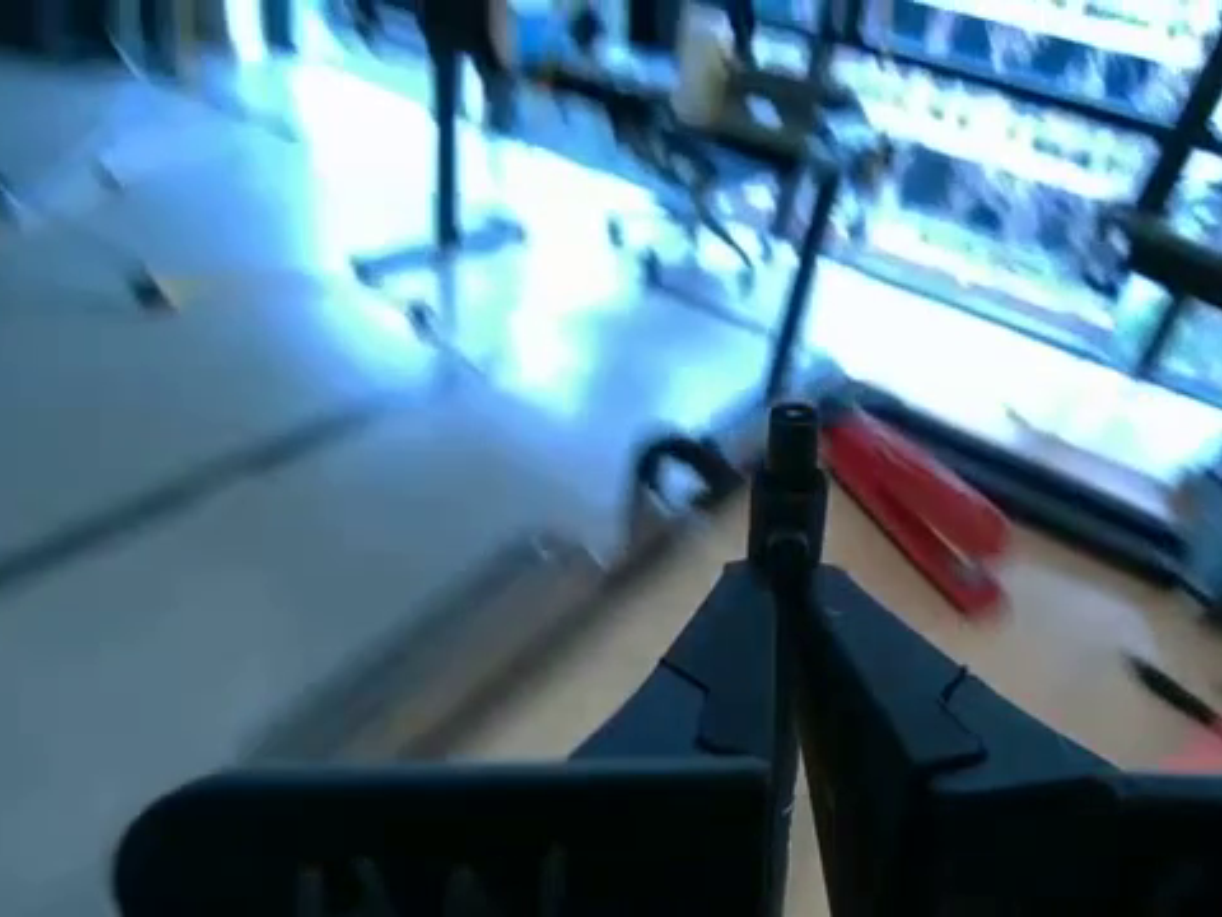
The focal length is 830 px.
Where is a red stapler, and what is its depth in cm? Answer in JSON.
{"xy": [945, 526], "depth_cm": 55.8}
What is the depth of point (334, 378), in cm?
221.1
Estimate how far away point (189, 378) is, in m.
2.085
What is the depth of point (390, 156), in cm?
369.5
